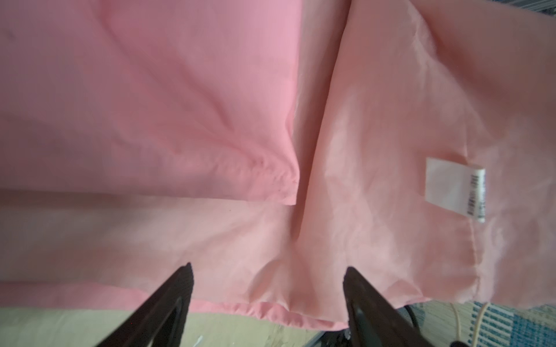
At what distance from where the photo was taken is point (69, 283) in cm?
9.8

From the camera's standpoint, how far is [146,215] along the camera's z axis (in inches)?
4.58

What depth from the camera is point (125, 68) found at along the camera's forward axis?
0.089m

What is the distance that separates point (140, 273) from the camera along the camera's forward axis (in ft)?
0.395

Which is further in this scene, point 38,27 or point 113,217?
point 113,217

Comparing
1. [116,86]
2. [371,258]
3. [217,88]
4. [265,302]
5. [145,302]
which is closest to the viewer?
[145,302]

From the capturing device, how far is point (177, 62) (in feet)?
0.328

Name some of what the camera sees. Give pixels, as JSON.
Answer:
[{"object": "white care label", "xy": [445, 186]}]

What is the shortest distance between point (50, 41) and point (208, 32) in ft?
0.205

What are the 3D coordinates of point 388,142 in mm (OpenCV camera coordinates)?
(94, -18, 150)

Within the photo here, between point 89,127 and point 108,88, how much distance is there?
0.017m

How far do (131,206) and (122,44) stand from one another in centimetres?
7.7

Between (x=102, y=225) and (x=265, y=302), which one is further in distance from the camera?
(x=265, y=302)

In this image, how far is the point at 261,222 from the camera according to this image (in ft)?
0.579

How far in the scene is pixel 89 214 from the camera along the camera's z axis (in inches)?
3.88

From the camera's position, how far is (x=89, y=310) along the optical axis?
0.105 m

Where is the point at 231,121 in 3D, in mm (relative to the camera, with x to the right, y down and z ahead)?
(-22, -27, 122)

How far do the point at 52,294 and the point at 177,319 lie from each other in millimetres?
70
